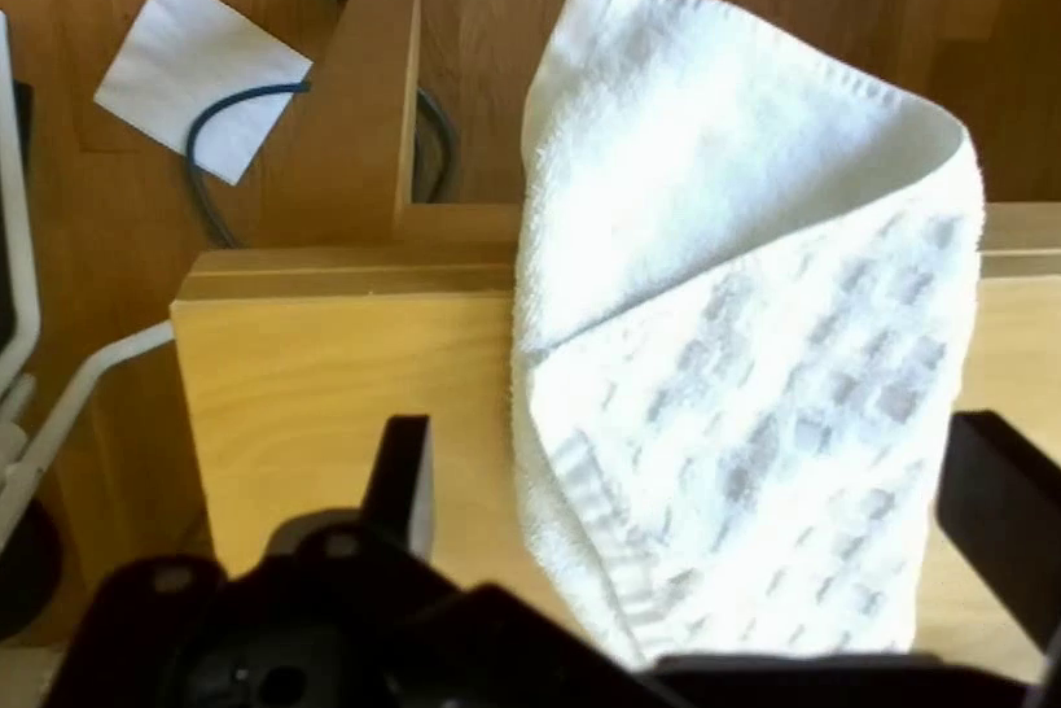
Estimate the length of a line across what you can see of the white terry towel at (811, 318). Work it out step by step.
Physical size ≈ 14.0 cm
Opposite edges: (516, 306), (971, 325)
Apparent size = √((971 − 516)² + (325 − 306)²) = 455 px
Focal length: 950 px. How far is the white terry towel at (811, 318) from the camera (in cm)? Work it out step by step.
Distance = focal length × physical size / apparent size = 950 × 14.0 / 455 = 29.2 cm
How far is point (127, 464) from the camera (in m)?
1.285
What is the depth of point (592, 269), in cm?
28.4
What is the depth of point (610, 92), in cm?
27.9
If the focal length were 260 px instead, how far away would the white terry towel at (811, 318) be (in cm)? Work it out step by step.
Distance = focal length × physical size / apparent size = 260 × 14.0 / 455 = 8.0 cm
